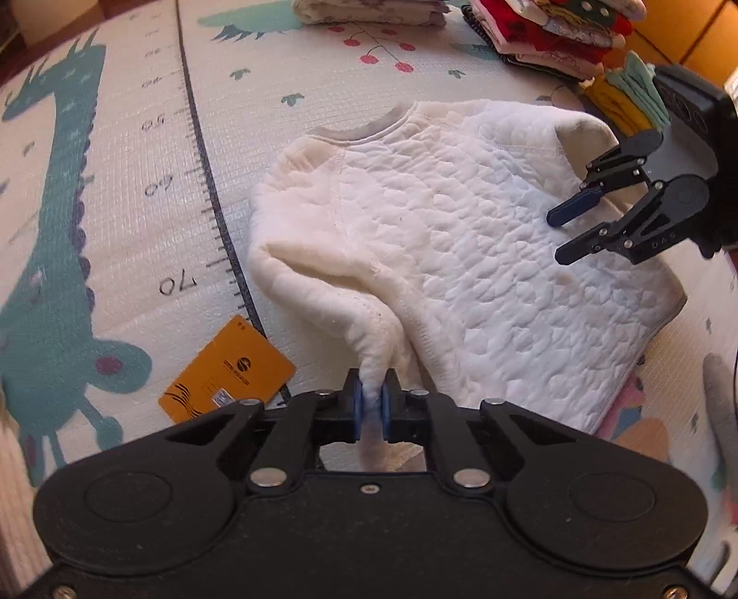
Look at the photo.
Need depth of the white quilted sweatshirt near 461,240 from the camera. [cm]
about 22.5 cm

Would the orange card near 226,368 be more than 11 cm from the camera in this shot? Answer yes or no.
yes

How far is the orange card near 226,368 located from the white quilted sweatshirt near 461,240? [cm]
about 17.4 cm

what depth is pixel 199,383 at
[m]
about 0.189 m

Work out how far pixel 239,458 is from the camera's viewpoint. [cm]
about 6.8 cm

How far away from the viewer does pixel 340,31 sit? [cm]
about 36.7 cm

